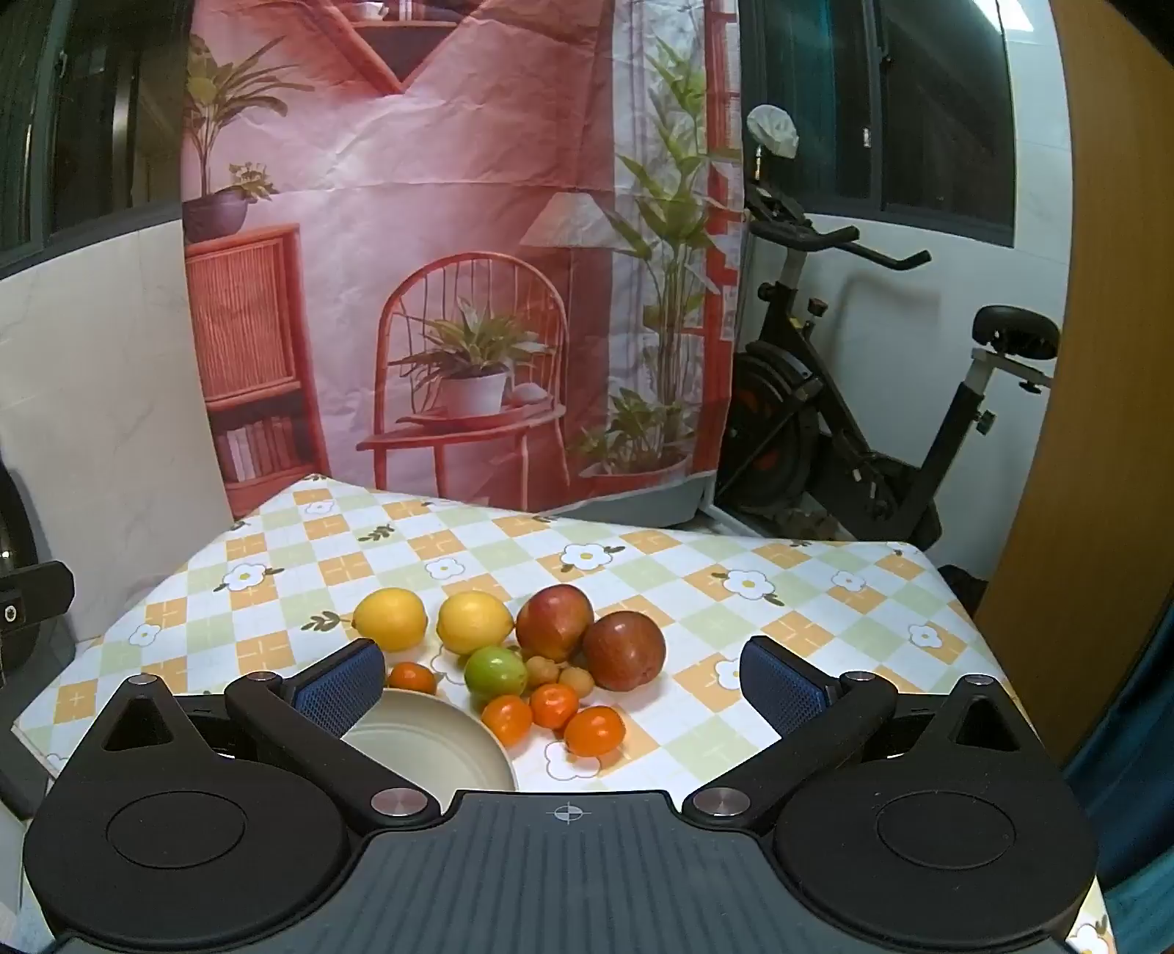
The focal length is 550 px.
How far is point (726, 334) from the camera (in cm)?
132.4
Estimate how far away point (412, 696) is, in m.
0.38
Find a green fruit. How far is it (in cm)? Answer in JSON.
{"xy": [495, 671], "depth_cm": 39.2}
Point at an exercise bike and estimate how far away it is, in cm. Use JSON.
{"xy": [792, 439], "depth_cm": 135.7}
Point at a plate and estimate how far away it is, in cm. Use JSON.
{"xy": [413, 733], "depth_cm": 37.1}
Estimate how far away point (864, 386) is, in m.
1.39
